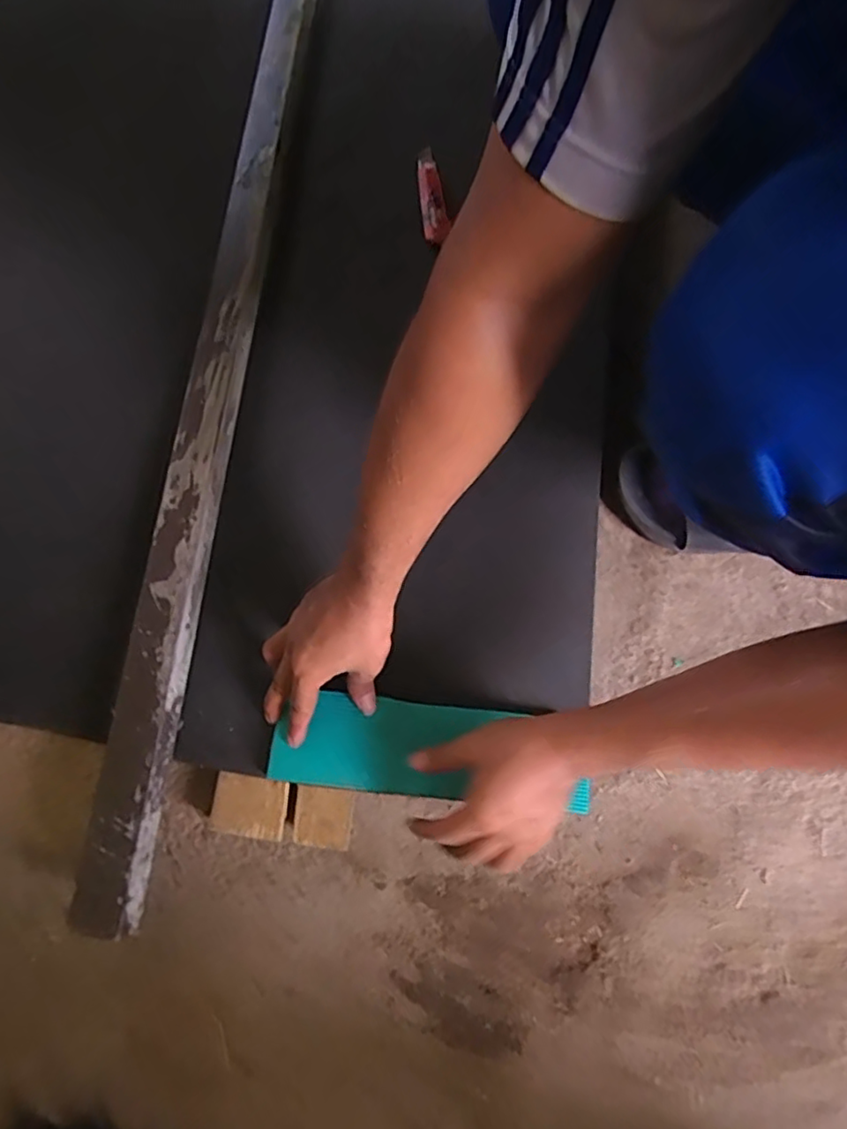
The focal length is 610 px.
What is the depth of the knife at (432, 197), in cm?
77.1
